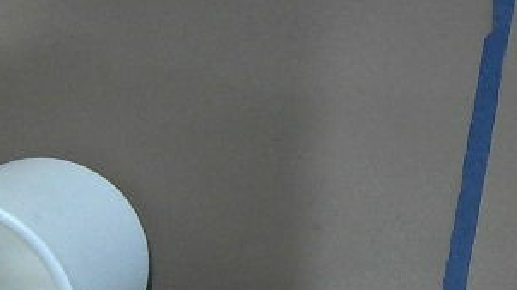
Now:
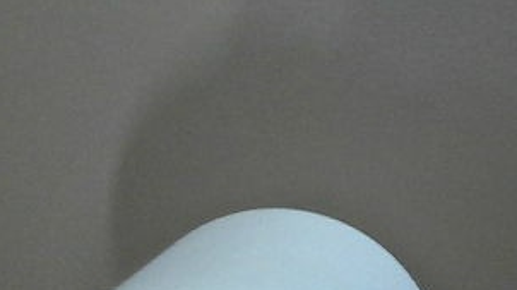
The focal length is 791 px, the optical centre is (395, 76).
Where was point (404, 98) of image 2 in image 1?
[118, 84]
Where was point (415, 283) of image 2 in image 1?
[128, 200]
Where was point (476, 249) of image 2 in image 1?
[170, 177]
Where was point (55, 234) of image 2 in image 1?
out of view
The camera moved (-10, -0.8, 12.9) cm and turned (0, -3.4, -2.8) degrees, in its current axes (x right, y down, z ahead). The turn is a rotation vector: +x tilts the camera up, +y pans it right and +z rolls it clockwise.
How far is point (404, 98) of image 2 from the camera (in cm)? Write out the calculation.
In image 1: (118, 84)
Lens distortion: small
Without the rotation = (118, 84) rotated by (0, 3.4, 2.8) degrees = (170, 72)
Disparity in x = 170 - 404 = -234 px
Pixels from centre = 170 - 395 = -225 px
Depth = (focal length * move right - pixels from centre * move ahead) / disparity = (791 * (-10) - (-225) * 12.9) / (-234) = (-7910 - (-2902.5)) / (-234) = -5007.5 / (-234) = 21.4 cm
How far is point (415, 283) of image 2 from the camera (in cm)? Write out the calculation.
In image 1: (128, 200)
Lens distortion: small
Without the rotation = (128, 200) rotated by (0, 3.4, 2.8) degrees = (174, 186)
Disparity in x = 174 - 415 = -241 px
Pixels from centre = 174 - 395 = -221 px
Depth = (focal length * move right - pixels from centre * move ahead) / disparity = (791 * (-10) - (-221) * 12.9) / (-241) = (-7910 - (-2850.9)) / (-241) = -5059.1 / (-241) = 21.0 cm
